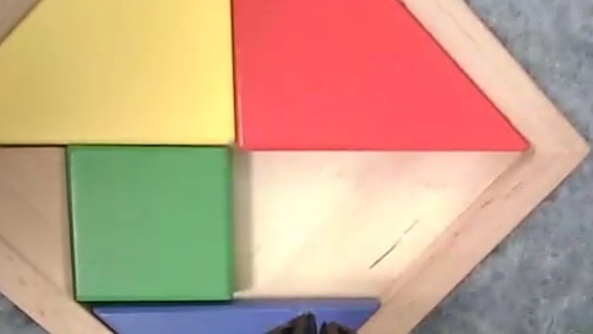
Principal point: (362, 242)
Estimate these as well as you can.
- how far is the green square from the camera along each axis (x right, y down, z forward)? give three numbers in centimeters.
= (-4.8, -0.9, 13.7)
